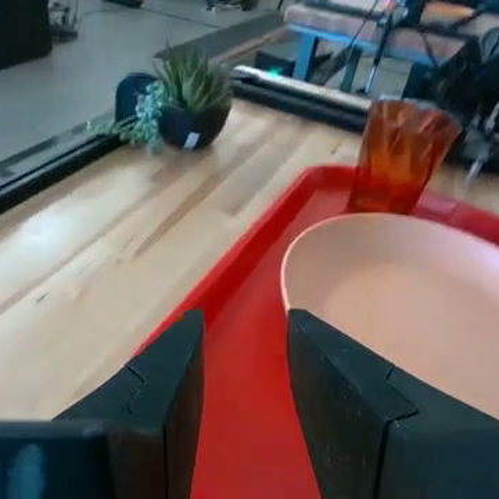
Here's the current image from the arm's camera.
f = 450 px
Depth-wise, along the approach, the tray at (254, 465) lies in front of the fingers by 11.1 centimeters.
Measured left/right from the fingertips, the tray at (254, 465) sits 1.6 centimeters to the right.
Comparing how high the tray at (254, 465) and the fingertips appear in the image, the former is lower.
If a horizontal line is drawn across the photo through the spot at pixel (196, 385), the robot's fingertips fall above it.
